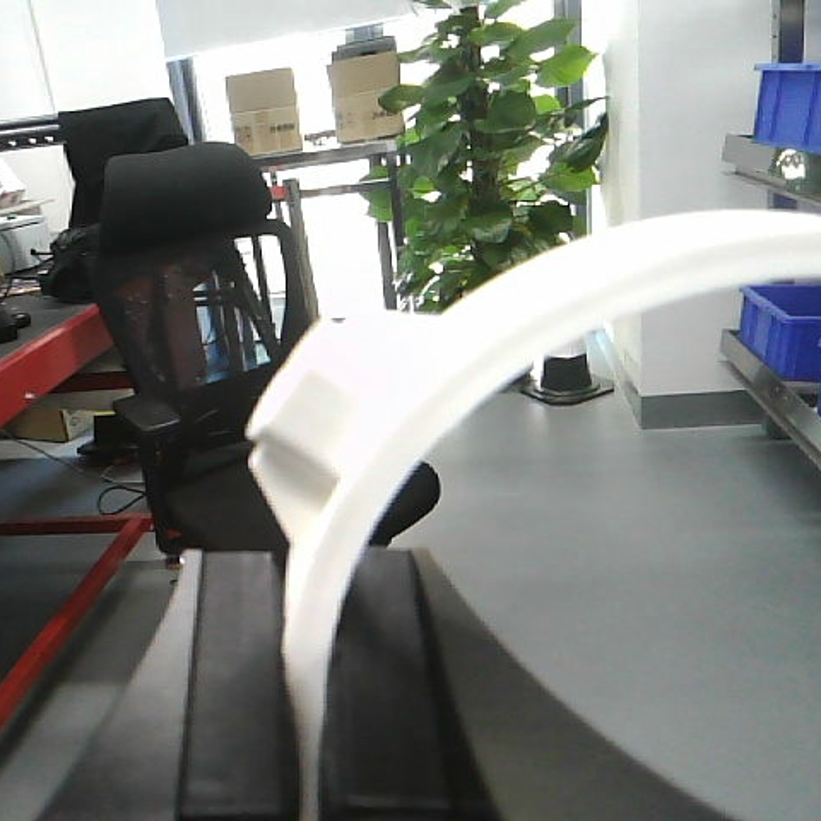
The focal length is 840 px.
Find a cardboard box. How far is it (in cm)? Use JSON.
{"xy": [260, 94], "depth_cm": 294.7}
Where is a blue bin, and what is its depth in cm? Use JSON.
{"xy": [804, 101], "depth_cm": 165.0}
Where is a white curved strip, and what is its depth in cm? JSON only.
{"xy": [378, 385], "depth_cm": 8.9}
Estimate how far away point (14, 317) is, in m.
1.78
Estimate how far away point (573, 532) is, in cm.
208.9
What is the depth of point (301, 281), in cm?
195.2
